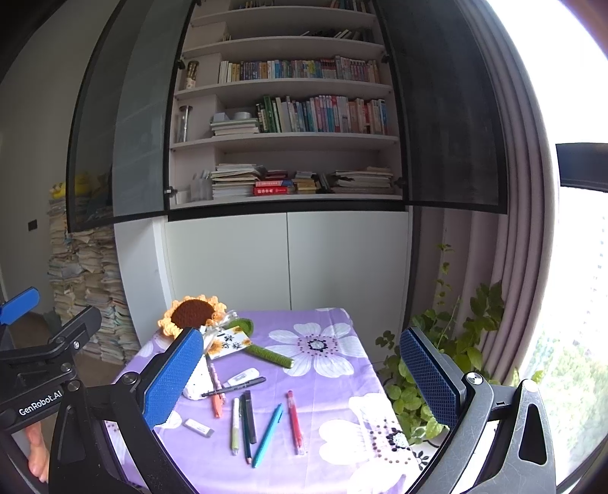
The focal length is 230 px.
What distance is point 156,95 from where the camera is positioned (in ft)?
2.13

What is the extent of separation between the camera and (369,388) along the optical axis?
393 mm

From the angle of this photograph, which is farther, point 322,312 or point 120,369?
point 120,369

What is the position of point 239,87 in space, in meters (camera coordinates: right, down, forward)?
(-0.274, -0.758, 0.797)

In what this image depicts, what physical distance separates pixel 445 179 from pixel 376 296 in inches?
22.54

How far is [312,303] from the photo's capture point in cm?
97.7

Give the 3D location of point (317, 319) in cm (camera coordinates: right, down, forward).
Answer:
(4.4, 17.8, 69.1)

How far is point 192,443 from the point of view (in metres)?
0.26

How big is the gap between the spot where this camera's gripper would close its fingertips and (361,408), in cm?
32.8

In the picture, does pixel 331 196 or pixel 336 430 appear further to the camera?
pixel 331 196

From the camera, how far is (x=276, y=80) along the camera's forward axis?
2.572 feet

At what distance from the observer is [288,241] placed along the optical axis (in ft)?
2.98

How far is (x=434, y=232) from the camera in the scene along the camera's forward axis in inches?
33.34

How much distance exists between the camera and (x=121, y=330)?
38.02 inches

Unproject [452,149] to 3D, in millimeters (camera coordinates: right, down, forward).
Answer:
(494, -363, 591)

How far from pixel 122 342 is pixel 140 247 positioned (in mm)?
637

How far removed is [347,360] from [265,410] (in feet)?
0.73

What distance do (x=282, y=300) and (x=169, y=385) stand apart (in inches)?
35.43

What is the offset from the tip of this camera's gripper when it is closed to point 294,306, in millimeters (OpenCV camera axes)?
(-34, 158, 844)

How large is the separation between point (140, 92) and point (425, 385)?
1.05 m

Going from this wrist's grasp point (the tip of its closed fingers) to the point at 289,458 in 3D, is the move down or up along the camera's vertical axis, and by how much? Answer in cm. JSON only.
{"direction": "down", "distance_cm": 25.2}

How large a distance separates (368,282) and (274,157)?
770 mm

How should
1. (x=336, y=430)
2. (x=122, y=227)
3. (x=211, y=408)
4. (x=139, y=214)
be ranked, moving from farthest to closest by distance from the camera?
(x=122, y=227) > (x=139, y=214) > (x=211, y=408) > (x=336, y=430)

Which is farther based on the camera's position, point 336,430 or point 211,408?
point 211,408

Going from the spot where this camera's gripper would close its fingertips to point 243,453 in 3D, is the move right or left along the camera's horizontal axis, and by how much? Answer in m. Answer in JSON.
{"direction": "left", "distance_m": 0.089}

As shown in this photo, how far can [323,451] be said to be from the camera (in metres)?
0.26

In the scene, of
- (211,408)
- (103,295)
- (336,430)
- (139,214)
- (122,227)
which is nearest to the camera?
(336,430)
